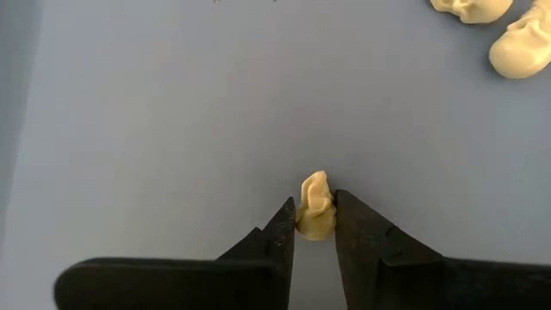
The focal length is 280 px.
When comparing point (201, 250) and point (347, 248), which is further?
point (201, 250)

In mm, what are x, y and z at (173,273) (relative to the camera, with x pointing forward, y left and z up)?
(35, 13, -15)

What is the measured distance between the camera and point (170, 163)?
111 millimetres

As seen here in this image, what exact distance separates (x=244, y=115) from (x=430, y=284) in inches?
3.23

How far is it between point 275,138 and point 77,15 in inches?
3.78

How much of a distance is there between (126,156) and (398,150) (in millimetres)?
106

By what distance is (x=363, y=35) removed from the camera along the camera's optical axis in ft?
0.324

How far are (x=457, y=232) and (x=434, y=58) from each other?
62 mm

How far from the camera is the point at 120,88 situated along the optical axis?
0.112m

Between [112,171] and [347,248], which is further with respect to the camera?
[112,171]

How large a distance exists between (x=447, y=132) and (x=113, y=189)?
131mm

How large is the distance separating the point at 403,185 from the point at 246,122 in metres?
0.062

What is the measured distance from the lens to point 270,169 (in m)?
0.106

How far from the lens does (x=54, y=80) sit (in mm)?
116

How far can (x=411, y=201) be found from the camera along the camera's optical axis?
0.329 feet

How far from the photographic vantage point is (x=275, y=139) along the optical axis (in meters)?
0.105

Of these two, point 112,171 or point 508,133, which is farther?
point 112,171

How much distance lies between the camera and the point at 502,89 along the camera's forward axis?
0.308 feet

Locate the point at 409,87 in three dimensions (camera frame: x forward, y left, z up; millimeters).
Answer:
(98, -46, 25)

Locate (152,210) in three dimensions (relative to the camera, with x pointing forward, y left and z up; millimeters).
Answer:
(113, 51, -22)

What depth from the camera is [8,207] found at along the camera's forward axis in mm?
123
